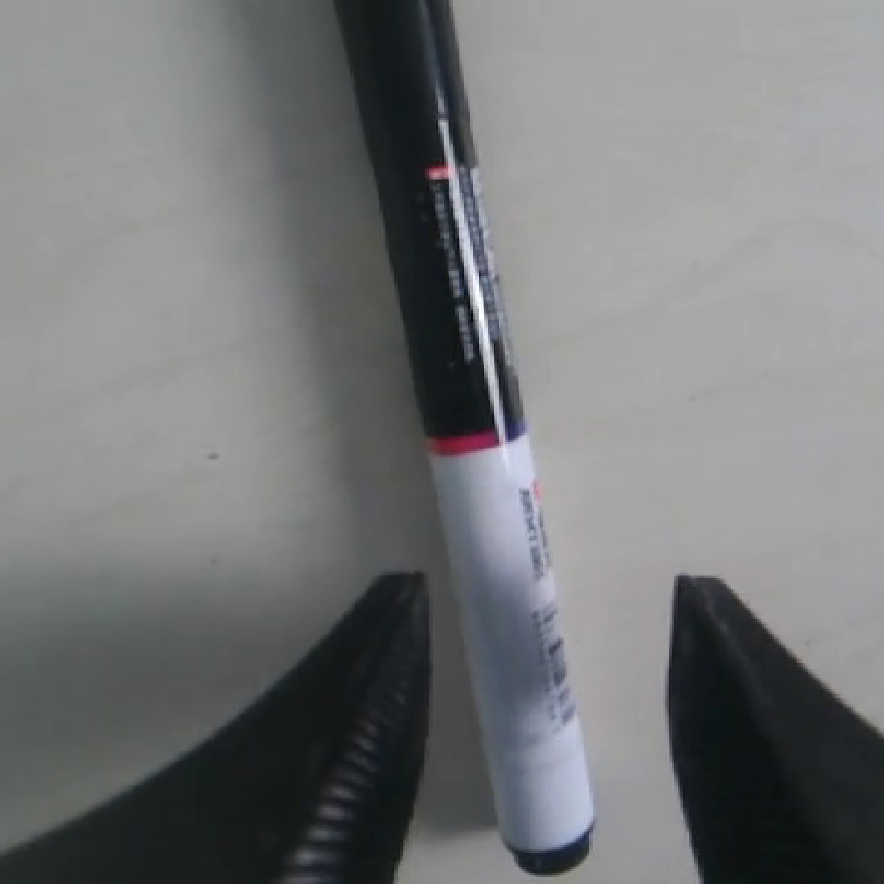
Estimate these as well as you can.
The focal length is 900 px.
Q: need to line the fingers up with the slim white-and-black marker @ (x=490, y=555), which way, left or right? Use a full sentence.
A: Compared with the jaws, the slim white-and-black marker @ (x=490, y=555) is off to the left.
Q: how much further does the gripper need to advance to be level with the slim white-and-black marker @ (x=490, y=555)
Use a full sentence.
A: Counting only the direction the gripper points, the slim white-and-black marker @ (x=490, y=555) is ahead of the jaw tips by 1.2cm.
